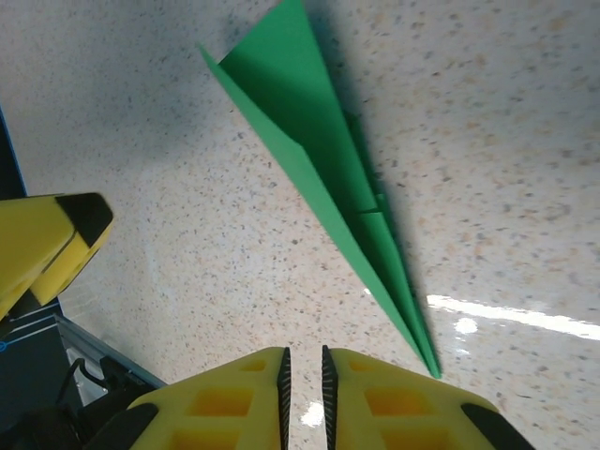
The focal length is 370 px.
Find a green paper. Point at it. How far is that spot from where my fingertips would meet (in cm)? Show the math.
Where the fingertips would meet: pixel (306, 365), depth ≈ 9.3 cm
Green paper: pixel (274, 75), depth ≈ 18.5 cm
Ahead = object depth - fingertip depth = 18.5 - 9.3 = 9.2 cm
Right of the fingertips ≈ -1.5 cm
Down from the fingertips ≈ -11.2 cm
Total distance = √(ahead² + right² + down²) = √(9.2² + (-1.5)² + (-11.2)²) = 14.6 cm
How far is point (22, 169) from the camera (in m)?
0.558
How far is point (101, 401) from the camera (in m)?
0.431
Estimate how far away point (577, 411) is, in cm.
14.6
